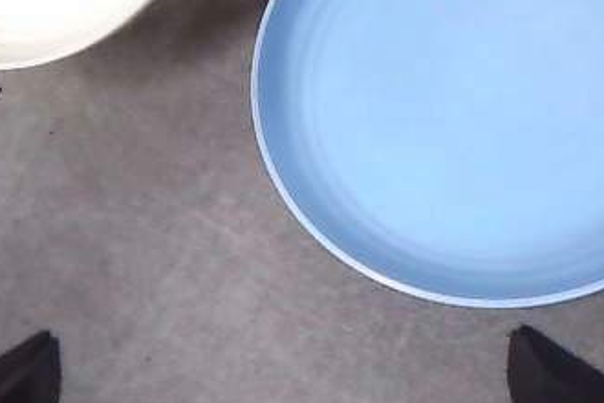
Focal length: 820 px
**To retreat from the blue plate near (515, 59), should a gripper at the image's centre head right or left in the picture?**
left

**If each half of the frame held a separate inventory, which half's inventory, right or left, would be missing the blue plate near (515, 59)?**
left

